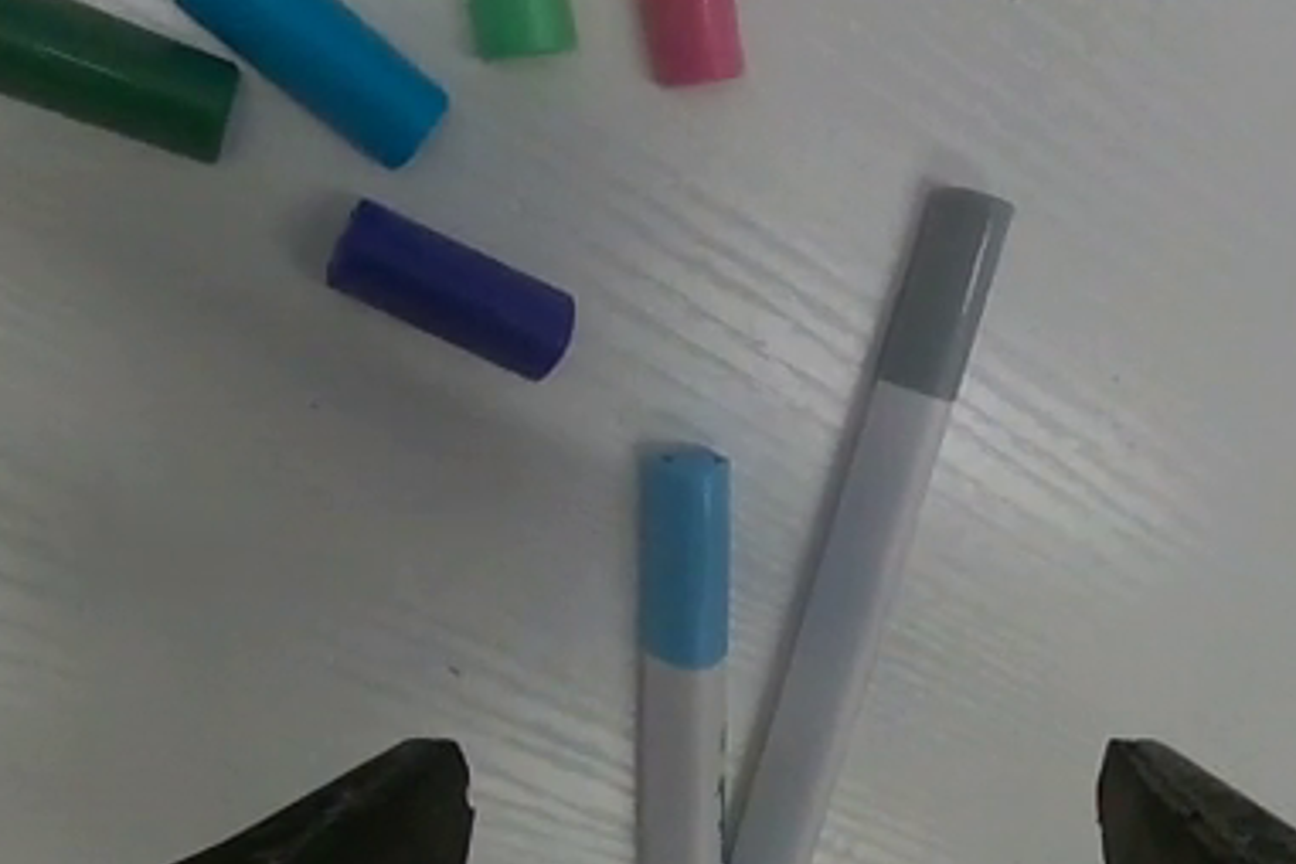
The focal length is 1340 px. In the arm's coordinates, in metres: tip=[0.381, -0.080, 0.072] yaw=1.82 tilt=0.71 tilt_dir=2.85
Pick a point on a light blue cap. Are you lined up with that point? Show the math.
Light blue cap: at (682, 481)
Going straight down, the gripper lands at: (645, 631)
Offset right in the picture ≈ 0.006 m
Offset up in the picture ≈ 0.022 m
Picture right, in the arm's axes = (cos(yaw), sin(yaw)) = (cos(1.82), sin(1.82)) = (-0.247, 0.969)
Picture up, in the arm's axes = (-sin(yaw), cos(yaw)) = (-0.969, -0.247)
Move = offset right * picture right + offset up * picture up = 0.006 * (-0.247, 0.969) + 0.022 * (-0.969, -0.247) = (-0.023, 0.000) m
New position = tip + move = (0.381, -0.080) + (-0.023, 0.000) = (0.358, -0.080) m
Length of the move = sqrt((-0.023)^2 + 0.000^2) = 0.023 m
Lined up (within 0.02 m)? 0.023 >= 0.02, so no
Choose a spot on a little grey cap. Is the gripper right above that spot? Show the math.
Little grey cap: at (964, 229)
Going straight down, the gripper lands at: (645, 631)
Offset right in the picture ≈ 0.050 m
Offset up in the picture ≈ 0.056 m
Picture right, in the arm's axes = (cos(yaw), sin(yaw)) = (cos(1.82), sin(1.82)) = (-0.247, 0.969)
Picture up, in the arm's axes = (-sin(yaw), cos(yaw)) = (-0.969, -0.247)
Move = offset right * picture right + offset up * picture up = 0.050 * (-0.247, 0.969) + 0.056 * (-0.969, -0.247) = (-0.067, 0.035) m
New position = tip + move = (0.381, -0.080) + (-0.067, 0.035) = (0.314, -0.045) m
Length of the move = sqrt((-0.067)^2 + 0.035^2) = 0.076 m
Lined up (within 0.02 m)? 0.076 >= 0.02, so no
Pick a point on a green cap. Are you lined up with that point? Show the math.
Green cap: at (11, 39)
Going straight down, the gripper lands at: (645, 631)
Offset right in the picture ≈ -0.069 m
Offset up in the picture ≈ 0.078 m
Picture right, in the arm's axes = (cos(yaw), sin(yaw)) = (cos(1.82), sin(1.82)) = (-0.247, 0.969)
Picture up, in the arm's axes = (-sin(yaw), cos(yaw)) = (-0.969, -0.247)
Move = offset right * picture right + offset up * picture up = -0.069 * (-0.247, 0.969) + 0.078 * (-0.969, -0.247) = (-0.059, -0.086) m
New position = tip + move = (0.381, -0.080) + (-0.059, -0.086) = (0.322, -0.166) m
Length of the move = sqrt((-0.059)^2 + (-0.086)^2) = 0.104 m
Lined up (within 0.02 m)? 0.104 >= 0.02, so no
